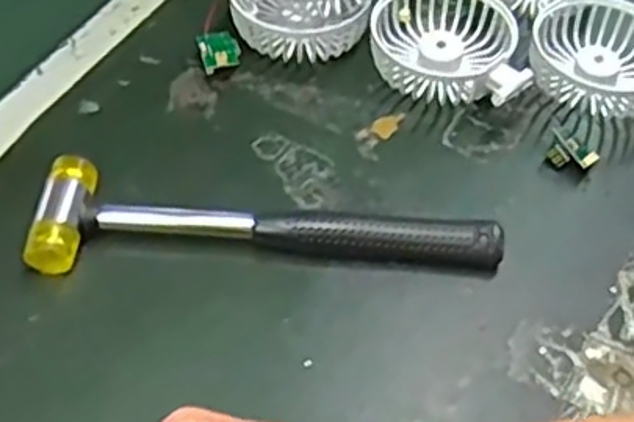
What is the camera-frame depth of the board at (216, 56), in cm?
54.1
